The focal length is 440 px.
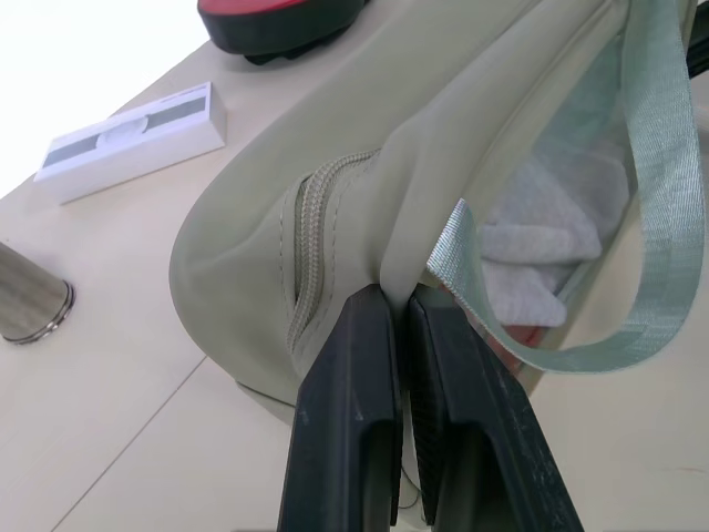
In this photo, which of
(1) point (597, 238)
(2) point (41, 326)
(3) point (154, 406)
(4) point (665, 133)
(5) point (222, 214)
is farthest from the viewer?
(2) point (41, 326)

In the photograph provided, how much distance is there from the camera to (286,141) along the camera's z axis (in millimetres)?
139

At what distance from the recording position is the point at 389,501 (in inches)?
2.59

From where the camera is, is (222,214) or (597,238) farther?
(597,238)

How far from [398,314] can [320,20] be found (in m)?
0.461

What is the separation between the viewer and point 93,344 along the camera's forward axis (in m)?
0.321

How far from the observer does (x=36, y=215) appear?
450 millimetres

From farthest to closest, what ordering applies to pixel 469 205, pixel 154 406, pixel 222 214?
pixel 154 406 > pixel 222 214 > pixel 469 205

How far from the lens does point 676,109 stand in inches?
6.62

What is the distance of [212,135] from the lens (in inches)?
16.58

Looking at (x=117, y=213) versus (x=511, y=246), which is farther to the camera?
(x=117, y=213)

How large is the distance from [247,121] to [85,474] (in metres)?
0.340

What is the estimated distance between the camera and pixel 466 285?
0.100m

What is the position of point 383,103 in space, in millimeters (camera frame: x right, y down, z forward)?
(9, -53, 140)

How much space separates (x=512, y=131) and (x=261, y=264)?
7.1 cm

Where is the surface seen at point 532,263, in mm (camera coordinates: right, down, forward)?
(84, -2, 207)

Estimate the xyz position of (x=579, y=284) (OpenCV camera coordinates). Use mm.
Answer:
(115, 9, 222)

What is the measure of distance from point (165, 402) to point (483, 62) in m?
0.264

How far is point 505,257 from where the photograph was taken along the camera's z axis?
204mm

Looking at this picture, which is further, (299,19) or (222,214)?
(299,19)

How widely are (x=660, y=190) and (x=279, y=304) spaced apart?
0.556ft

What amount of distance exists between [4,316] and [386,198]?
35.0cm

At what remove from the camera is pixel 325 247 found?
10.3 cm
